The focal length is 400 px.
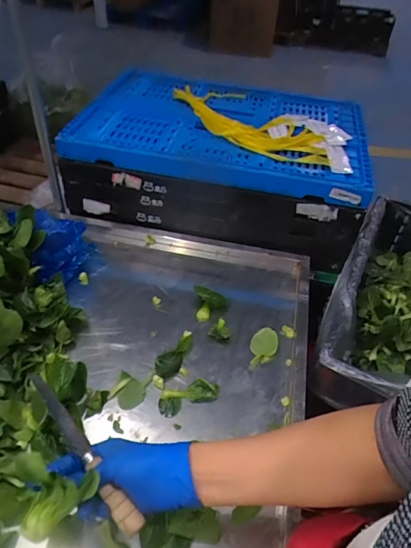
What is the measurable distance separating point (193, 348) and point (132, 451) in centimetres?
23.5

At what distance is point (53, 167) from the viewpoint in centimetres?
77.0

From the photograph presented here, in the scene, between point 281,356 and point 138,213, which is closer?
point 281,356

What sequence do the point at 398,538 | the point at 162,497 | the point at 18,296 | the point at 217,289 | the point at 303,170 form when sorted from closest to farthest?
the point at 398,538, the point at 162,497, the point at 18,296, the point at 303,170, the point at 217,289

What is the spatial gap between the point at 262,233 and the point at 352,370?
0.293 metres

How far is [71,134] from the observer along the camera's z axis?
0.746 m

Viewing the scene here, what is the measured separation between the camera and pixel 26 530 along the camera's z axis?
372 mm

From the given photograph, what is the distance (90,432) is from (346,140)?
668 millimetres

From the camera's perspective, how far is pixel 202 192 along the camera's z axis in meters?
0.743

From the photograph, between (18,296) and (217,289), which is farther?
(217,289)

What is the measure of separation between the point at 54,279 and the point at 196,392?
1.001 feet

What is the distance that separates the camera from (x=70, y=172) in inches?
30.25

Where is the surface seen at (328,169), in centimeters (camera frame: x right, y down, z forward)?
(21.7, -18.4, 71.3)

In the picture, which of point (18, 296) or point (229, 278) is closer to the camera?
point (18, 296)

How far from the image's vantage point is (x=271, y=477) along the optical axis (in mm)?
395

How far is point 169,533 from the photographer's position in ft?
1.542

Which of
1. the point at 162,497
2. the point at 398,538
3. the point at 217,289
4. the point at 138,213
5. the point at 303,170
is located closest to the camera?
the point at 398,538

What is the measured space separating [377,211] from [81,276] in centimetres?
66.0

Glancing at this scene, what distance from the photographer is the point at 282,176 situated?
2.289 feet

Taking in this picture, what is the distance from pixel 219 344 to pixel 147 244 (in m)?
0.270

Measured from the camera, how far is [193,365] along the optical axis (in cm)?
63.7

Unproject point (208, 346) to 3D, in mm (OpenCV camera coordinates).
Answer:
(5, 120, 667)

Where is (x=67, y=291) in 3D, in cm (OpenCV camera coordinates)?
(-24.8, 3.1, 72.3)
